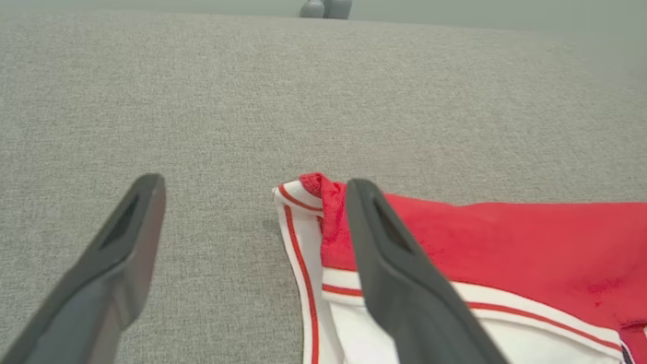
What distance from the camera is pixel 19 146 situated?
26.6cm

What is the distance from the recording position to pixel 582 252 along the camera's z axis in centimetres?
30.7

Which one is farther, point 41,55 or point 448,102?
point 448,102

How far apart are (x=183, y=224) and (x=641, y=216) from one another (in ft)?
1.00

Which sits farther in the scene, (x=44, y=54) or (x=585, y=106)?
(x=585, y=106)

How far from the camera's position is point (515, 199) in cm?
34.2

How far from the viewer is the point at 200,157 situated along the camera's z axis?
0.30 m

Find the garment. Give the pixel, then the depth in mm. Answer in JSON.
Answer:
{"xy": [570, 284], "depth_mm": 293}

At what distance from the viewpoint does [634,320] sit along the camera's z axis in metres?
0.30

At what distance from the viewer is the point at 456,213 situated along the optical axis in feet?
0.98

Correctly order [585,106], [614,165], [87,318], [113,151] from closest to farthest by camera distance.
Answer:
1. [87,318]
2. [113,151]
3. [614,165]
4. [585,106]

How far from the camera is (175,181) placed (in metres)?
0.28

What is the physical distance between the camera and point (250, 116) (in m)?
0.33

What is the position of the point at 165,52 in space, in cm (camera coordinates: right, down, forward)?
(-13.6, -11.3, 36.7)

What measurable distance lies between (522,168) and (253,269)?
0.22 m

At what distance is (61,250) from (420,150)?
255 mm

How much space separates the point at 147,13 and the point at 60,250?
0.903 ft

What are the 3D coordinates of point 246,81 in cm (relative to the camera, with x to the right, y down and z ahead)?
(-6.3, -8.2, 36.0)
